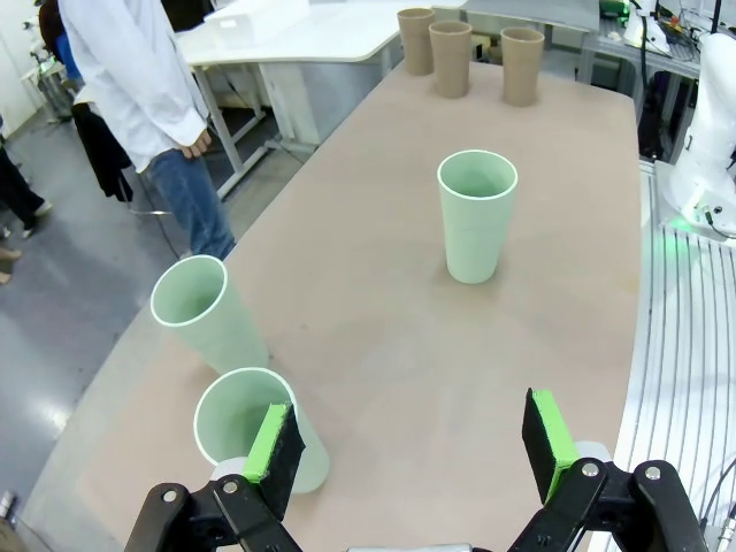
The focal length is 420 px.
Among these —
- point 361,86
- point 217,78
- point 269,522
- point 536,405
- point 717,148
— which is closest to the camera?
point 269,522

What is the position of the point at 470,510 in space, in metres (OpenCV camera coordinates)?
(0.103, 0.230, 0.373)

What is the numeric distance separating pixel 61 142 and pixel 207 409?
471.5 cm

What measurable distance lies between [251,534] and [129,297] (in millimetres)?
2132

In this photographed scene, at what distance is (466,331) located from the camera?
1.644ft

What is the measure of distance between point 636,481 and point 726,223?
96.0 cm

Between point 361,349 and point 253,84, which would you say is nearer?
point 361,349

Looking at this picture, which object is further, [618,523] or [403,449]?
[403,449]

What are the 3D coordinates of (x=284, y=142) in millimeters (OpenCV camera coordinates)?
(-531, -888, 2486)

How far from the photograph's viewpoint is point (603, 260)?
535mm

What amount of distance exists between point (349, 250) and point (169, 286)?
0.28 m

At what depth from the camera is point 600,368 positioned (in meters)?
0.44

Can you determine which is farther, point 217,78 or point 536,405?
point 217,78

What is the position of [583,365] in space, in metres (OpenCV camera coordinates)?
(0.256, 0.098, 0.448)

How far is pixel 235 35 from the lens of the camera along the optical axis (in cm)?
127.7

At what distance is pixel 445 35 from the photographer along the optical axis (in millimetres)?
713

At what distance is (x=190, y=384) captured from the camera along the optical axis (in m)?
0.51

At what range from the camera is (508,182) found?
1.449 feet

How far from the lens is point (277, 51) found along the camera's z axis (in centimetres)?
121.8

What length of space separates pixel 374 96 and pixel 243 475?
93.5cm

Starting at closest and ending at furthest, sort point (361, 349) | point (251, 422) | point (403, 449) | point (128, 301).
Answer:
point (251, 422)
point (403, 449)
point (361, 349)
point (128, 301)

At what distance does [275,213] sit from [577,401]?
1.768 feet

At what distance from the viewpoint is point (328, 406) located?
0.47 meters
